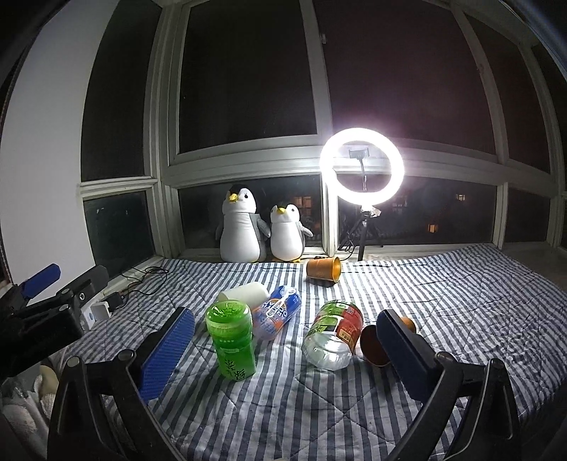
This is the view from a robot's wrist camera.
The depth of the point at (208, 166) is 30.8 inches.
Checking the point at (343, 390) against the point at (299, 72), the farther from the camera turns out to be the point at (299, 72).
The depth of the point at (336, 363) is 11.1 inches.
